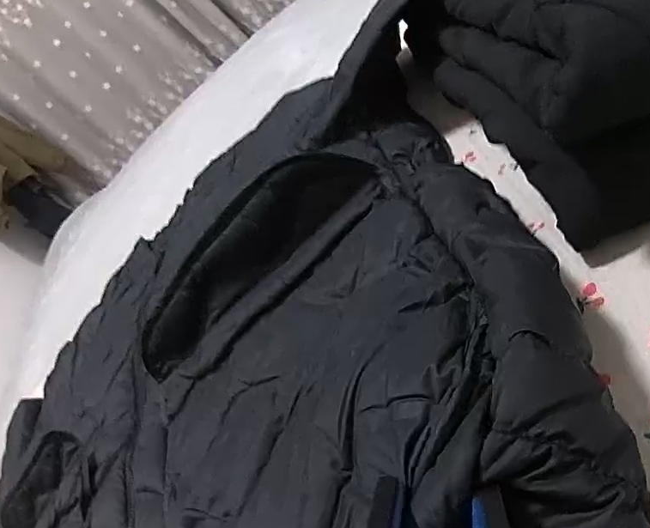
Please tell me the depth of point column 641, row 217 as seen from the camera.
193 mm.
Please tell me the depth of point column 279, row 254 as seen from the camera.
324 mm.
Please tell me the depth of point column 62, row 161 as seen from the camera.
2217 mm.
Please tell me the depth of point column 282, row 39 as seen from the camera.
1015 mm.
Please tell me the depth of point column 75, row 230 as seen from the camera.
1399 mm.
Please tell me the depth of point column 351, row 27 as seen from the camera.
723 mm.
